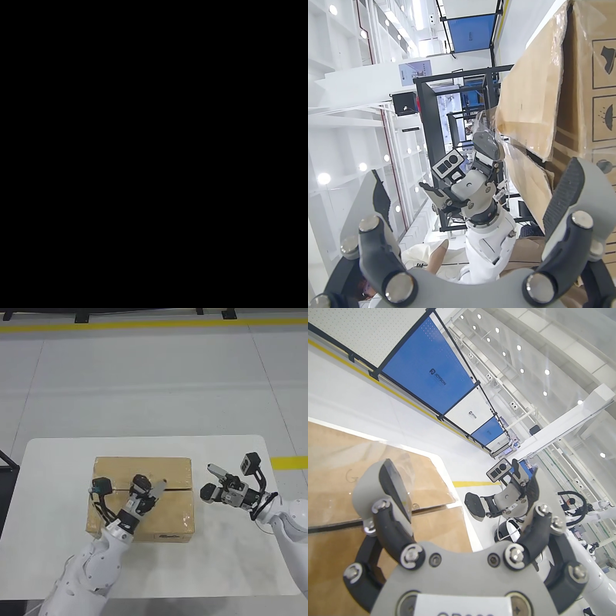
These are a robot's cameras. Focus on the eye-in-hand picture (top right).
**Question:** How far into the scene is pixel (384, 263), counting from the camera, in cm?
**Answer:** About 6.8 cm.

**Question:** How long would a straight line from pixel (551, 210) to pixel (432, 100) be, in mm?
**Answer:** About 999 mm.

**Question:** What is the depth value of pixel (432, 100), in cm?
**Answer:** About 102.2 cm.

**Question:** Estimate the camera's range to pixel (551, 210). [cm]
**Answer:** About 9.3 cm.

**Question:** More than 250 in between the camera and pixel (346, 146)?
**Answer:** No.

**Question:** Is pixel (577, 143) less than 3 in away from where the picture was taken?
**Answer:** No.

